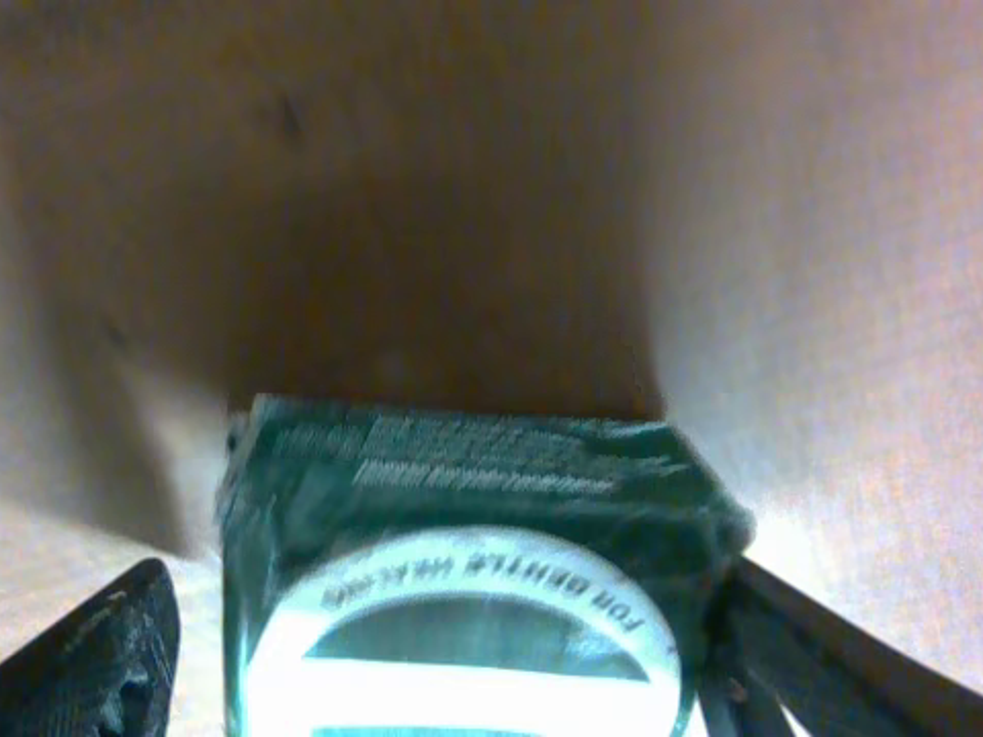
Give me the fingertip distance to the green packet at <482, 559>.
The fingertips are 2.4 cm from the green packet at <482, 559>.
